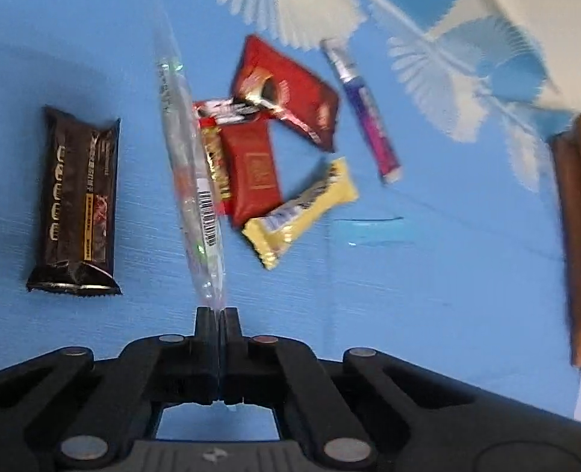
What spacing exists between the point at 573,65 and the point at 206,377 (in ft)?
2.725

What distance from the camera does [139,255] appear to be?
278 millimetres

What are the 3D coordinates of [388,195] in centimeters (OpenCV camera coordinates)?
(10.5, -4.1, 47.0)

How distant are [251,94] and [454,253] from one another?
33.3 centimetres

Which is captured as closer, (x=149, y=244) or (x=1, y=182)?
(x=1, y=182)

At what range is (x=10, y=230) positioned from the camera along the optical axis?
0.224 metres

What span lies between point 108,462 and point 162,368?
0.042m

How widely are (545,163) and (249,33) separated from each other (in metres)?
0.838

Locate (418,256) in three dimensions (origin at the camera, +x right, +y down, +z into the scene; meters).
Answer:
(0.144, 0.024, 0.488)

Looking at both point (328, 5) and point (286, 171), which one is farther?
point (328, 5)

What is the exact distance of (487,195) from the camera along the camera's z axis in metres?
0.650

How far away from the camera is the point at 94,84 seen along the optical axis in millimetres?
275

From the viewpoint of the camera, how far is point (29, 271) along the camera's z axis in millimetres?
227

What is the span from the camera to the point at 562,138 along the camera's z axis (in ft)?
2.930

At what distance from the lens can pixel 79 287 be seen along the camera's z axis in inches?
9.28

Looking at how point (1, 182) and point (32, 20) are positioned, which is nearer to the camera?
point (1, 182)

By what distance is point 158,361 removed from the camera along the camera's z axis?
9.3 centimetres
